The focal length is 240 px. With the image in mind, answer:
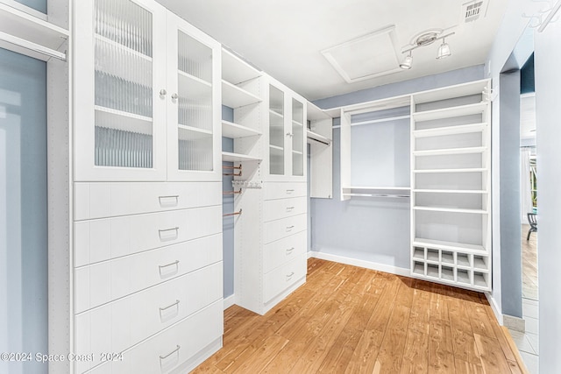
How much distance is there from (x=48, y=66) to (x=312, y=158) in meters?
3.20

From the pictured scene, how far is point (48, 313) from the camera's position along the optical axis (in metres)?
1.29

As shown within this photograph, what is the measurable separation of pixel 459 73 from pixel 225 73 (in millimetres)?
2768

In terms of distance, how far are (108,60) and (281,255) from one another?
2.12m

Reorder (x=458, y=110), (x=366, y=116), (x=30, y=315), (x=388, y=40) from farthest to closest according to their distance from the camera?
(x=366, y=116) → (x=458, y=110) → (x=388, y=40) → (x=30, y=315)

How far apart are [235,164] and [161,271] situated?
4.37 feet

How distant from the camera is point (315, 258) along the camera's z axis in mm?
3957

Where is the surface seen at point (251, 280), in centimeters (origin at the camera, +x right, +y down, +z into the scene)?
(-29, 93, 239)

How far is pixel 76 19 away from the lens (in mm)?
1102

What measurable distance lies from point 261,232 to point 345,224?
5.98 feet

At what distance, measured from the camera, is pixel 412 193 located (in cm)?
283

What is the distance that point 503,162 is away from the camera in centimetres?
211

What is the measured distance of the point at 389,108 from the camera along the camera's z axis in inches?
128

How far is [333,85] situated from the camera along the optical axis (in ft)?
10.9

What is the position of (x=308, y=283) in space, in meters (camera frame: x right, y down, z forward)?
(0.36, 1.21, 3.03)

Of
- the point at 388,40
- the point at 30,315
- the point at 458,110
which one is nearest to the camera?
the point at 30,315

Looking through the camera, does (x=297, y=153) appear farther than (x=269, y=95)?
Yes

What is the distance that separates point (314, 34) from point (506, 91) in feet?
5.77

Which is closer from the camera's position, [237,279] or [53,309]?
[53,309]

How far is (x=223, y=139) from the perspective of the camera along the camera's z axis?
2379 mm

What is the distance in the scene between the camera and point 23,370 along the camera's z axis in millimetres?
1225

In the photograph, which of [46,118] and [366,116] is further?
[366,116]

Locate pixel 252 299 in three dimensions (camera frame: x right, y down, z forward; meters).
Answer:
(-0.27, 1.12, 2.38)
